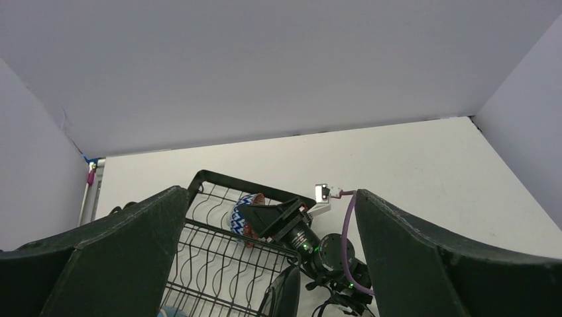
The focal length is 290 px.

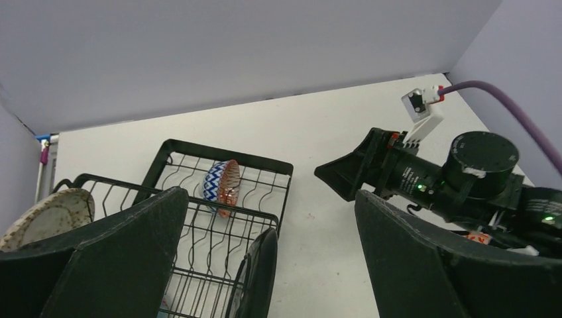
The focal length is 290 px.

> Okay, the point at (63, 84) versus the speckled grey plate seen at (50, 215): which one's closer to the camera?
speckled grey plate seen at (50, 215)
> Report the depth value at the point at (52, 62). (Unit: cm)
53.9
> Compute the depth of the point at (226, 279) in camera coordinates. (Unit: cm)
53.1
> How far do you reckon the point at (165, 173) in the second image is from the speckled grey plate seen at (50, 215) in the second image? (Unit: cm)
31.8
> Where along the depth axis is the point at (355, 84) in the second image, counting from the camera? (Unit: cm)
85.6
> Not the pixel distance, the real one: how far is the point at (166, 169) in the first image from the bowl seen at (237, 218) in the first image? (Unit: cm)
29.3
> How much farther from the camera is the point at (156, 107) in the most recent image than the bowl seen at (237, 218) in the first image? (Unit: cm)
14.2
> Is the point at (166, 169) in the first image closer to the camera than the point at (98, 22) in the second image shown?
no
